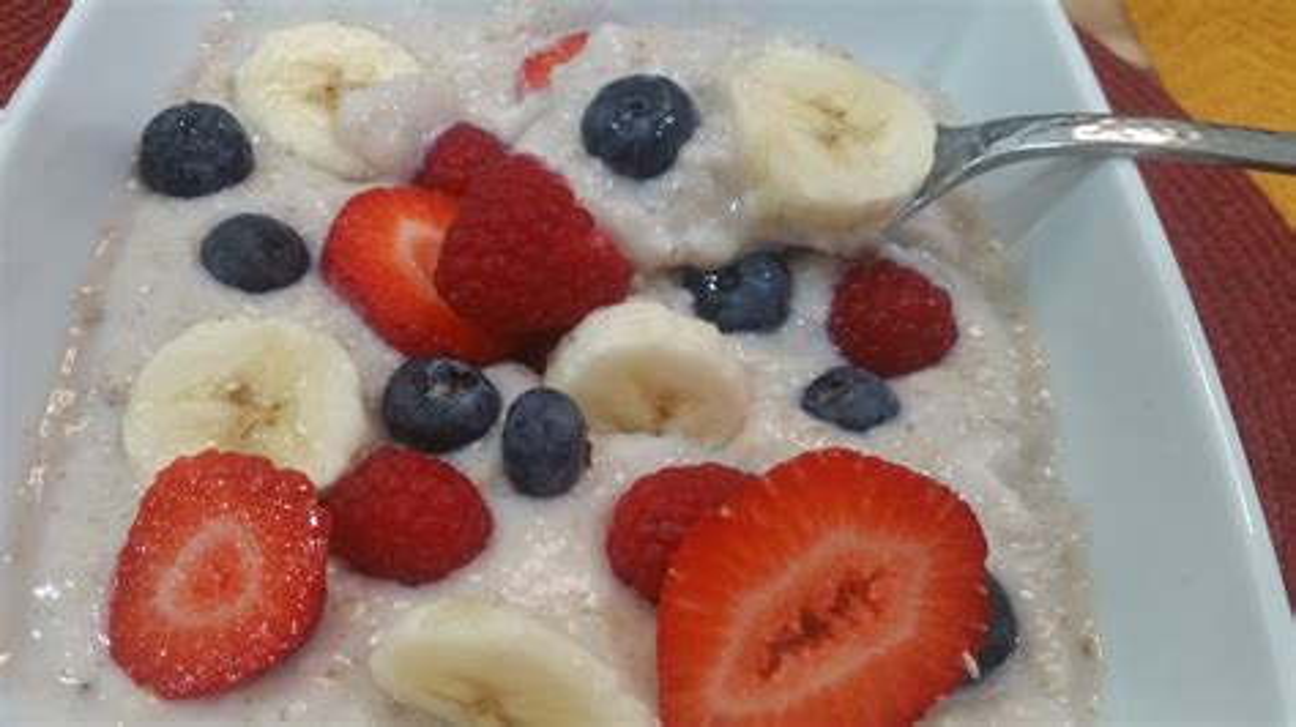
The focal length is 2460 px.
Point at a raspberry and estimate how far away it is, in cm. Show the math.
Position in the image: (529, 252)
Opposite edges: (457, 217), (616, 302)
Span in the image = sqrt((616 - 457)**2 + (302 - 217)**2) = 180 px
Actual span ~ 2.2 cm
Distance from the camera = focal length * actual span / span in the image = 2460 * 2.2 / 180 = 30.1 cm
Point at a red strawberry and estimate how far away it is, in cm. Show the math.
Position in the image: (217, 575)
Opposite edges: (151, 690), (277, 471)
Span in the image = sqrt((277 - 151)**2 + (690 - 471)**2) = 253 px
Actual span ~ 2.8 cm
Distance from the camera = focal length * actual span / span in the image = 2460 * 2.8 / 253 = 27.2 cm
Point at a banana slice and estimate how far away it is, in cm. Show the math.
Position in the image: (247, 397)
Opposite edges: (132, 397), (359, 400)
Span in the image = sqrt((359 - 132)**2 + (400 - 397)**2) = 227 px
Actual span ~ 2.8 cm
Distance from the camera = focal length * actual span / span in the image = 2460 * 2.8 / 227 = 30.3 cm
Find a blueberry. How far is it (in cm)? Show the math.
Position in the image: (638, 124)
Opposite edges: (583, 140), (693, 107)
Span in the image = sqrt((693 - 583)**2 + (140 - 107)**2) = 115 px
Actual span ~ 1.5 cm
Distance from the camera = focal length * actual span / span in the image = 2460 * 1.5 / 115 = 32.1 cm
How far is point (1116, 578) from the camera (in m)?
0.304
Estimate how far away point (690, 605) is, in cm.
27.4
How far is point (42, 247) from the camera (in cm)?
31.1
